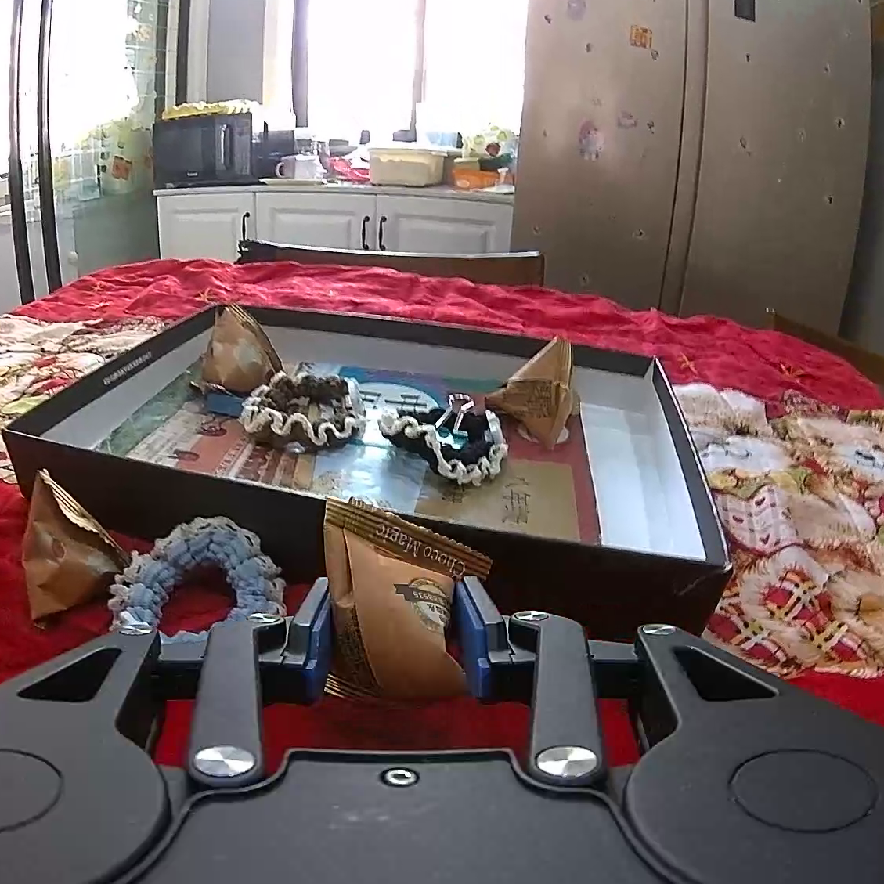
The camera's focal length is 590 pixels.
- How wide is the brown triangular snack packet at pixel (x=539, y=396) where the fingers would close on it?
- Around 3.8 cm across.
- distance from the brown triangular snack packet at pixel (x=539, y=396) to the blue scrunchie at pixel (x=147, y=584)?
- Around 21.6 cm, point to point.
